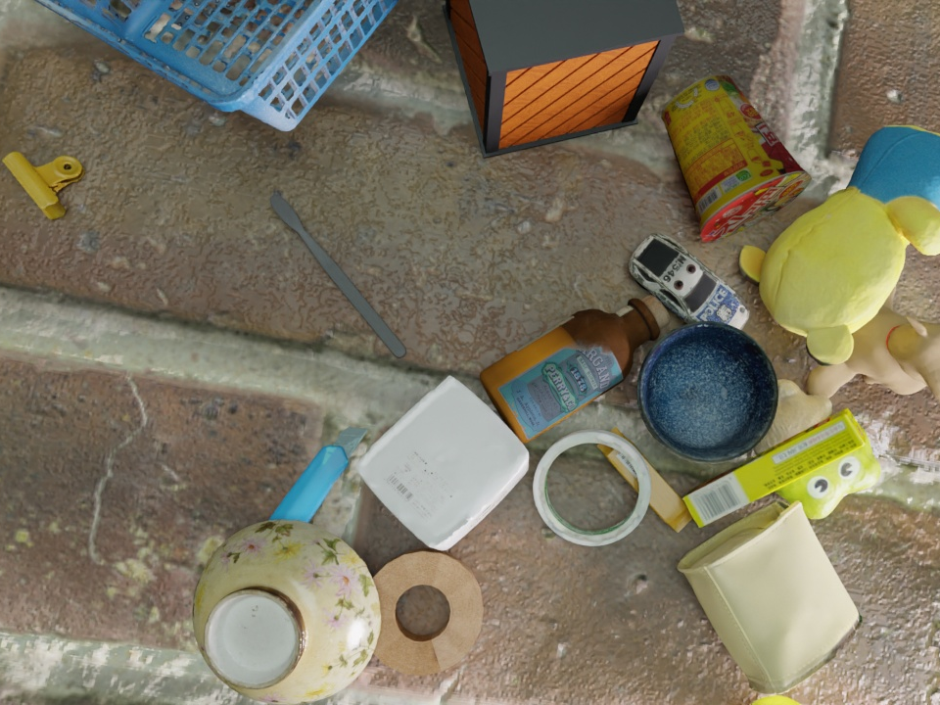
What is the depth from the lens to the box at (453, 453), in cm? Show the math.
Opposite edges: (391, 513), (497, 414)
Physical span across the view ≈ 11.6 cm
Apparent span = √((497 − 391)² + (513 − 414)²) = 145 px
Focal length ≈ 900 px
Distance = focal length × physical span ÷ apparent span = 900 × 11.6 ÷ 145 = 72.0 cm
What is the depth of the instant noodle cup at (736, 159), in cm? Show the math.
Opposite edges: (694, 82), (761, 218)
Physical span across the view ≈ 12.6 cm
Apparent span = √((761 − 694)² + (218 − 82)²) = 152 px
Distance = focal length × physical span ÷ apparent span = 900 × 12.6 ÷ 152 = 74.6 cm
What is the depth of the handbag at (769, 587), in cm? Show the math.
Opposite edges: (731, 524), (817, 670)
Physical span across the view ≈ 13.6 cm
Apparent span = √((817 − 731)² + (670 − 524)²) = 169 px
Distance = focal length × physical span ÷ apparent span = 900 × 13.6 ÷ 169 = 72.4 cm
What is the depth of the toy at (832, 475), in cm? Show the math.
Opposite edges: (779, 380), (852, 494)
Physical span across the view ≈ 11.3 cm
Apparent span = √((852 − 779)² + (494 − 380)²) = 135 px
Distance = focal length × physical span ÷ apparent span = 900 × 11.3 ÷ 135 = 75.3 cm
